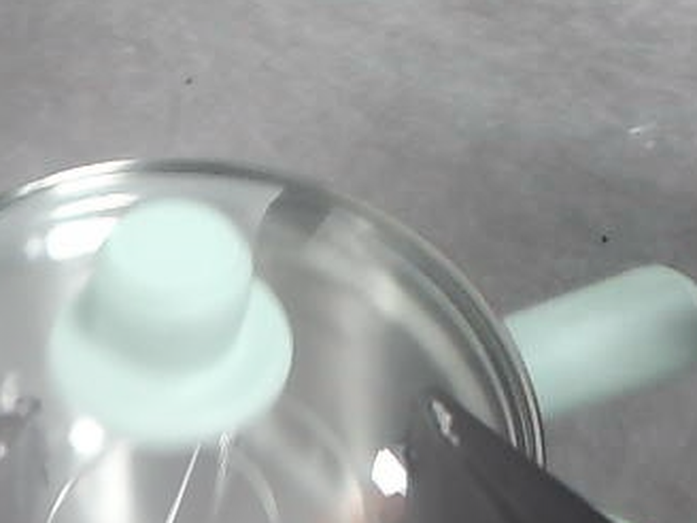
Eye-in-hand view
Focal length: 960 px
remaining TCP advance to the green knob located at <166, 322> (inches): 2.2
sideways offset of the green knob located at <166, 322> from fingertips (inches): left by 0.5
